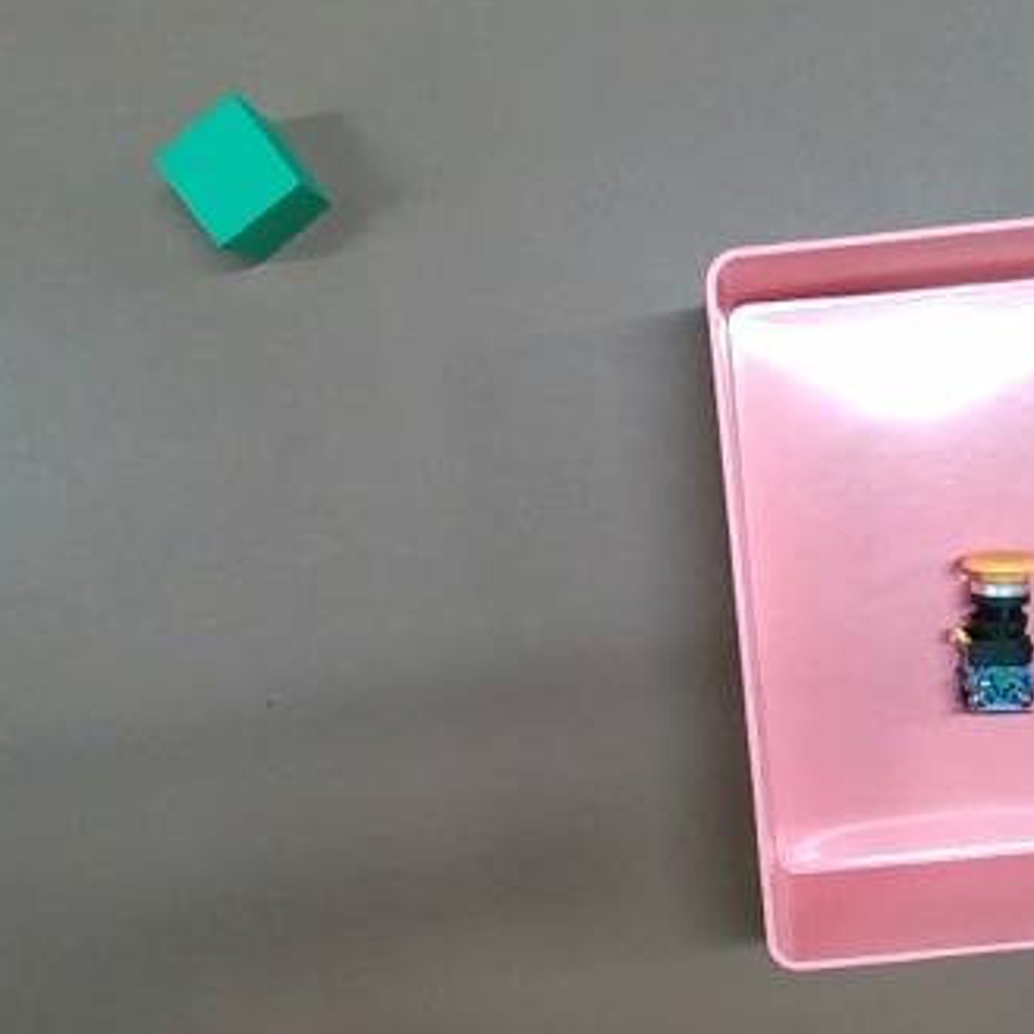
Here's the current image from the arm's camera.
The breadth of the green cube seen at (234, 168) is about 5 cm.
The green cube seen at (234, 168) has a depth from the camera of 55 cm.
